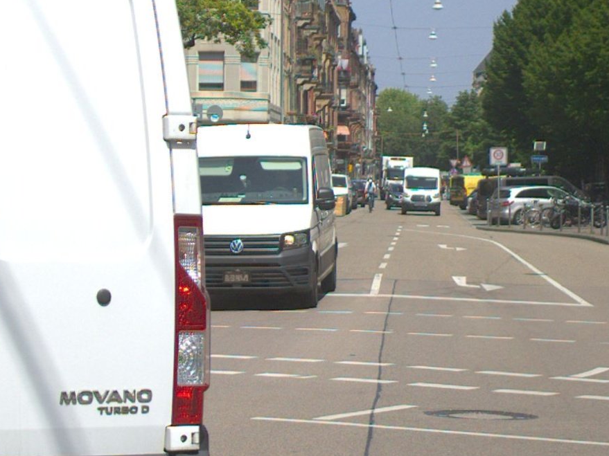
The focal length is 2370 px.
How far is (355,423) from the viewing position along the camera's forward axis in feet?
50.8

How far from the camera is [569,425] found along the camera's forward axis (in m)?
15.7

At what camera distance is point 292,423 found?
50.6 ft

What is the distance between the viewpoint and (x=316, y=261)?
105 feet

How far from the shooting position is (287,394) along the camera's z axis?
17.8m

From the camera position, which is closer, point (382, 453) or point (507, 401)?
point (382, 453)

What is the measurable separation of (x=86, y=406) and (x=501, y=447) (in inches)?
312

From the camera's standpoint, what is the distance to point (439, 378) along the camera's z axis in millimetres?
19594

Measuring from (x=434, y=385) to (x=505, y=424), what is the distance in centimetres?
321

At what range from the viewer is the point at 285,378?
19266 millimetres

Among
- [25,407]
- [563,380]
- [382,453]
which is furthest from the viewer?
[563,380]

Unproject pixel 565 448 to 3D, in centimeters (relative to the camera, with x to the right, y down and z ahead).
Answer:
(157, 131, 1434)

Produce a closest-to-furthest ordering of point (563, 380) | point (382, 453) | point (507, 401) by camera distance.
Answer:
point (382, 453) → point (507, 401) → point (563, 380)

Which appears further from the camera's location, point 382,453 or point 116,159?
point 382,453

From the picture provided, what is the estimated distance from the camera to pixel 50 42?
21.6 feet

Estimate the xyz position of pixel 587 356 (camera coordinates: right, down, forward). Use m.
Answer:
(2.71, 1.23, 22.89)

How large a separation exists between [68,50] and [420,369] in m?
14.1

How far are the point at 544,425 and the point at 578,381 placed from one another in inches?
169

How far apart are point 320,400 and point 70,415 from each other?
35.2 ft

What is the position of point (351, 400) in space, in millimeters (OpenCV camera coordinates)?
(341, 1249, 17297)

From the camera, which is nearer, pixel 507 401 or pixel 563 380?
pixel 507 401

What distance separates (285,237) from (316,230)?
44cm

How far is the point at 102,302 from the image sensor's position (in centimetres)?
662
